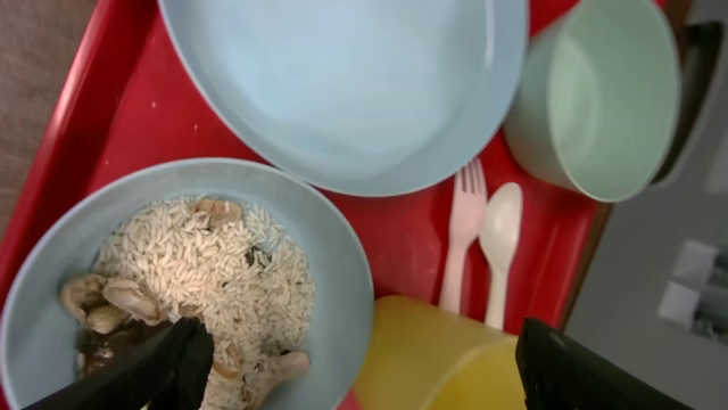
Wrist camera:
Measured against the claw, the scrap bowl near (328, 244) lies left.
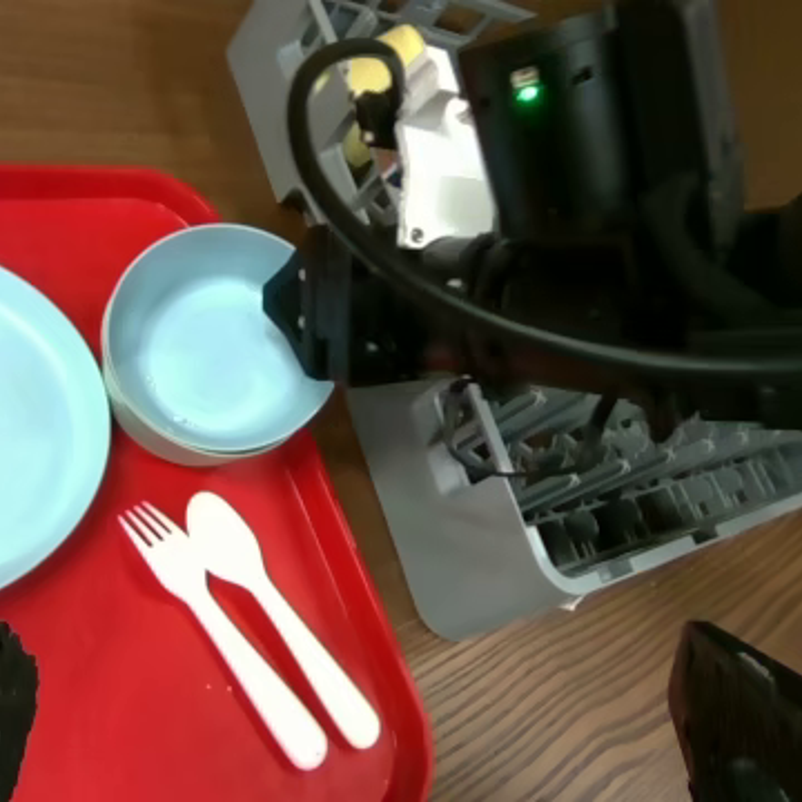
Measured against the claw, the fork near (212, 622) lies left.
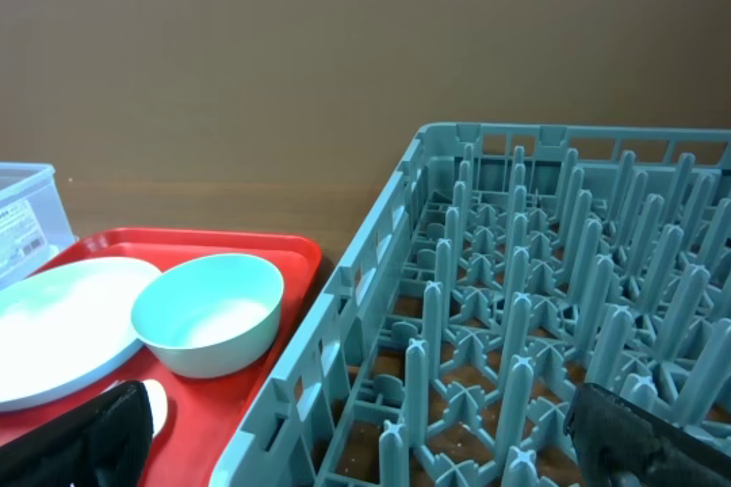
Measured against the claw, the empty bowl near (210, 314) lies left.
